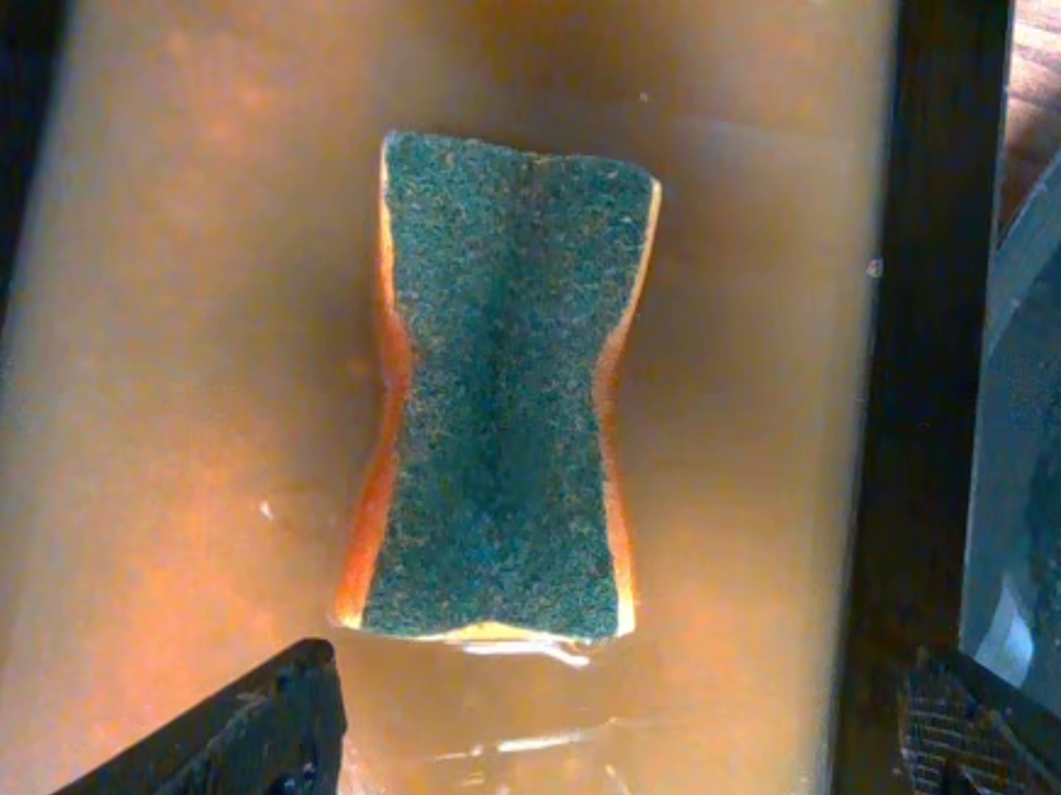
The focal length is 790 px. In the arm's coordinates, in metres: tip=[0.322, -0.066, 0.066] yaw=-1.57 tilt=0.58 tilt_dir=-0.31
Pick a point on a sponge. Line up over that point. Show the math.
Sponge: at (490, 533)
Going straight down, the gripper lands at: (568, 621)
Gap right in the image ~ -0.014 m
Gap up in the image ~ 0.016 m
Image right, in the arm's axes = (cos(yaw), sin(yaw)) = (cos(-1.57), sin(-1.57)) = (0.001, -1.000)
Image up, in the arm's axes = (-sin(yaw), cos(yaw)) = (1.000, 0.001)
Move = gap right * image right + gap up * image up = -0.014 * (0.001, -1.000) + 0.016 * (1.000, 0.001) = (0.016, 0.014) m
Goal = tip + move = (0.322, -0.066) + (0.016, 0.014) = (0.338, -0.052) m
Length of the move = sqrt(0.016**2 + 0.014**2) = 0.021 m
Already lined up (within 0.02 m)? 0.021 >= 0.02, so no
